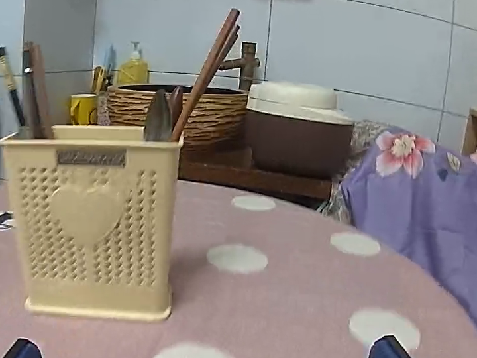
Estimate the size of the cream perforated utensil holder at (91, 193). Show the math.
Actual size ~ 16.8 cm
Opposite edges: (79, 315), (91, 126)
Size in the image = sqrt((91 - 79)**2 + (315 - 126)**2) = 189 px
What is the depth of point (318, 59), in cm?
116.0
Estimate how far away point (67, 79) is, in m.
1.17
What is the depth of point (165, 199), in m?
0.30
